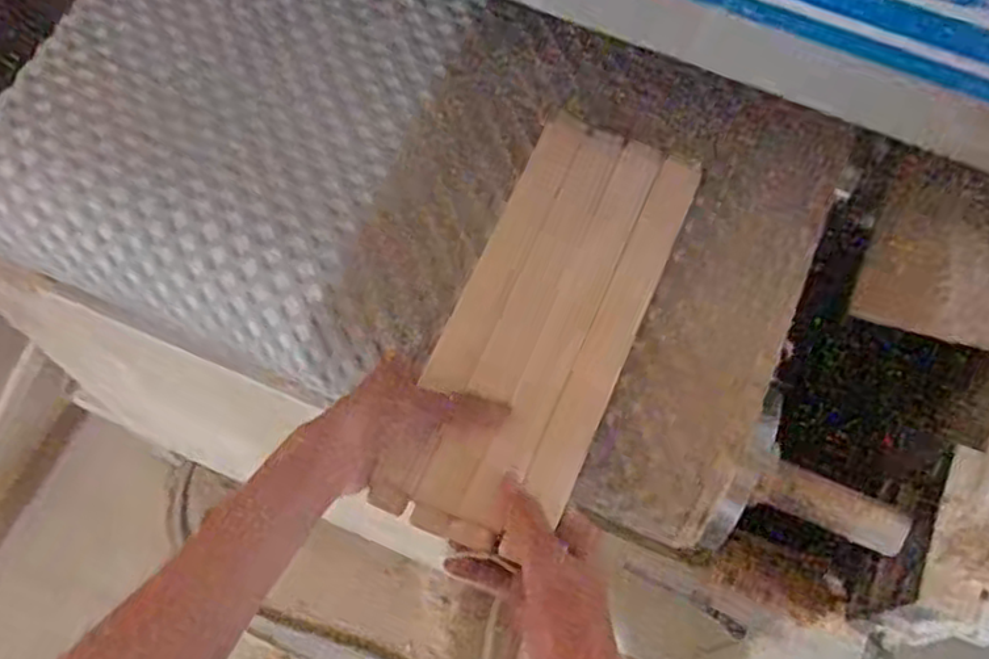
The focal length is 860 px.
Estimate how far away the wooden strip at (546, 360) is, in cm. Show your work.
Edge pixels: (619, 139), (452, 540)
True size ≈ 29.8 cm
Size in the image = √((619 − 452)² + (540 − 139)²) = 434 px
Distance = focal length × true size ÷ size in the image = 860 × 29.8 ÷ 434 = 59.1 cm
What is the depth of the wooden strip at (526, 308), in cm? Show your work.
Edge pixels: (618, 137), (452, 543)
True size ≈ 30.3 cm
Size in the image = √((618 − 452)² + (543 − 137)²) = 439 px
Distance = focal length × true size ÷ size in the image = 860 × 30.3 ÷ 439 = 59.4 cm
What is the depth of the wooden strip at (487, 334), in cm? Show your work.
Edge pixels: (623, 142), (446, 539)
True size ≈ 30.1 cm
Size in the image = √((623 − 446)² + (539 − 142)²) = 435 px
Distance = focal length × true size ÷ size in the image = 860 × 30.1 ÷ 435 = 59.5 cm
